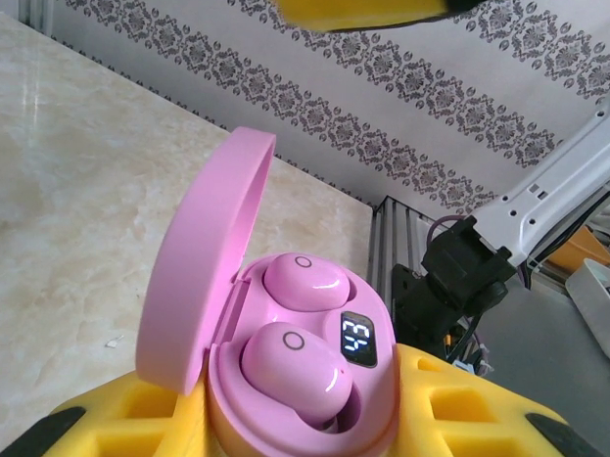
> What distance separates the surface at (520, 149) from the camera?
approx. 658 mm
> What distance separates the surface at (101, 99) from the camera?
approx. 566 mm
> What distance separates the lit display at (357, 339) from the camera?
approx. 84 mm
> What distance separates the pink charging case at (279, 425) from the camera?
approx. 64 mm
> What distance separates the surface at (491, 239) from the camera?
approx. 390 mm
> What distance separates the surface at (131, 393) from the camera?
approx. 66 mm
